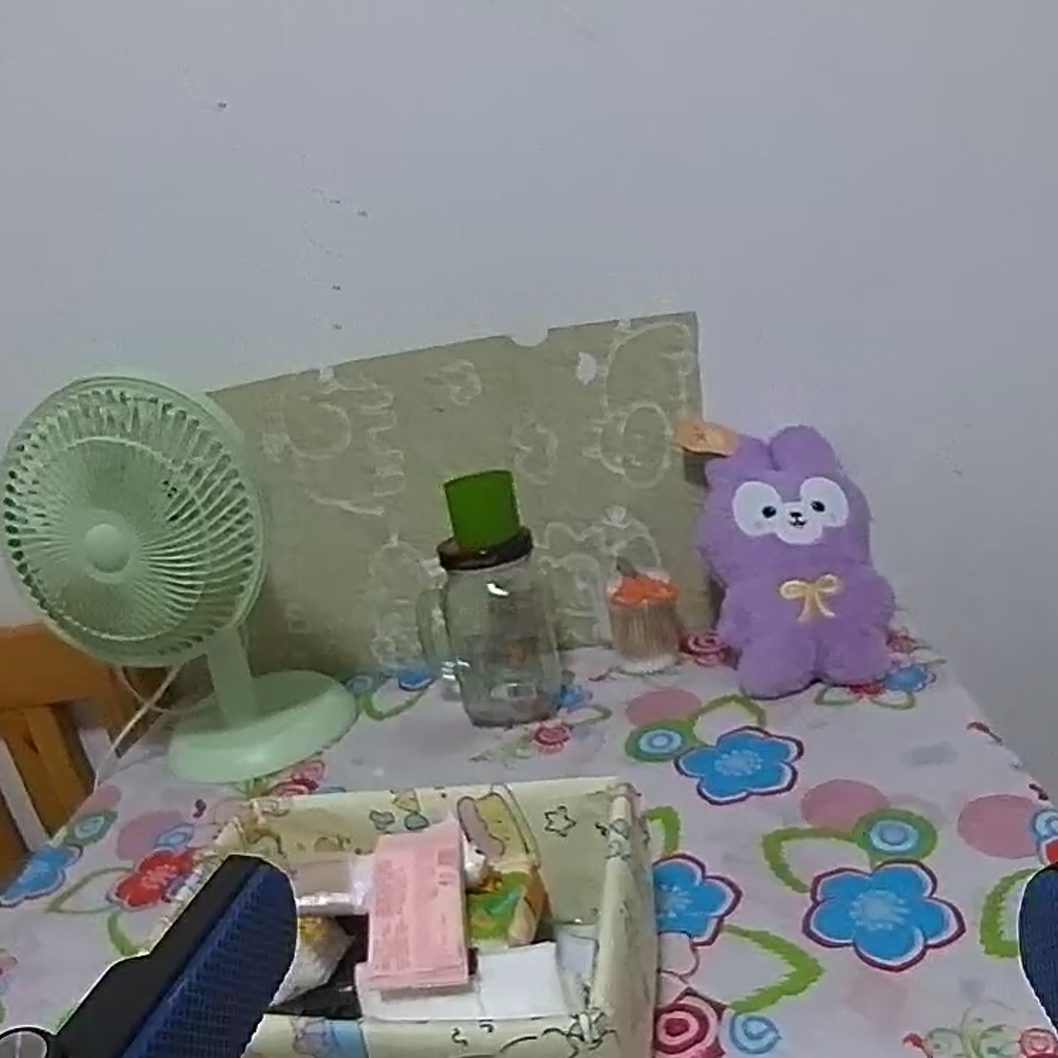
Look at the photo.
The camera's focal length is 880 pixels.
(1) To correct an aim that landed on the purple plushie when the pink packet seen at (413, 870) was the target, which way in the image should it move, right or left?
Solution: left
(2) If a list named the pink packet seen at (413, 870) as the compact one and the purple plushie as the bulky one, would the list contain an error?
Solution: no
(3) When handing tools across in bottom-to-top image order, which of the pink packet seen at (413, 870) or the purple plushie passes over first?
Solution: the pink packet
(4) If a slot were just wide enough for the purple plushie to pass through, could the pink packet seen at (413, 870) pass through it too?
Solution: yes
(5) Turning the picture a quarter turn counterclockwise, is the purple plushie then above or below the pink packet seen at (413, 870)?
Solution: above
(6) If a photographer sorted just the purple plushie and the pink packet seen at (413, 870) into near and far layers, would the pink packet seen at (413, 870) go in the foreground or the background?
Solution: the foreground
